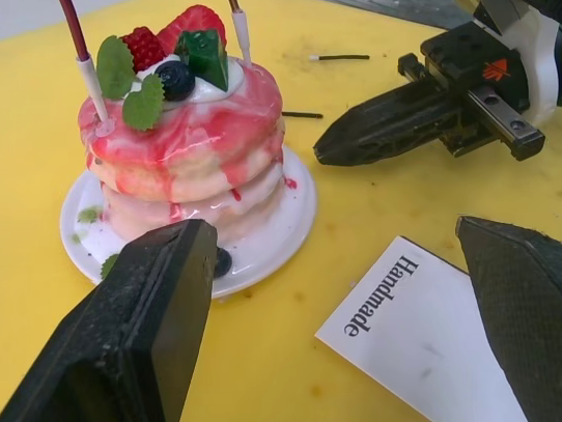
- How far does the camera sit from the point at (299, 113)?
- 27.8 cm, roughly.
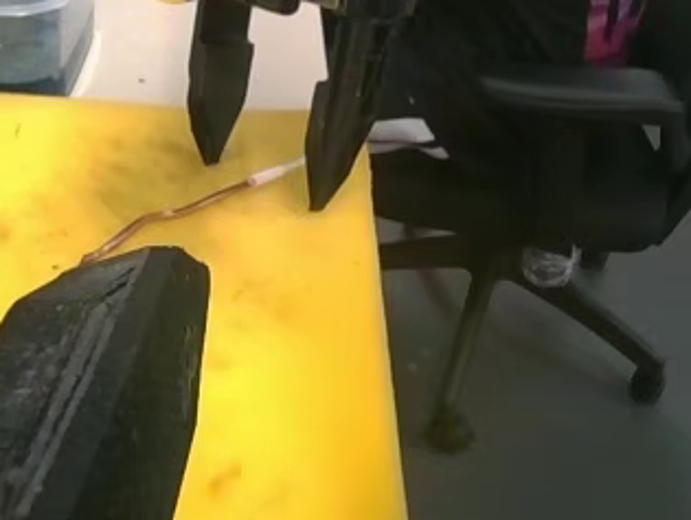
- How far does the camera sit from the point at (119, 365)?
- 7.0 cm, roughly.
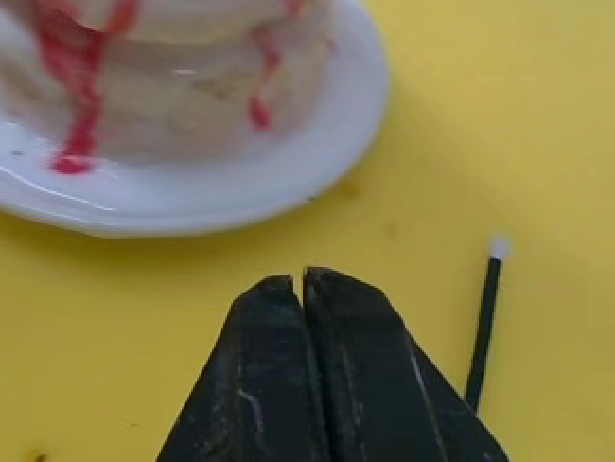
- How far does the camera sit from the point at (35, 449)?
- 11.9 cm, roughly.
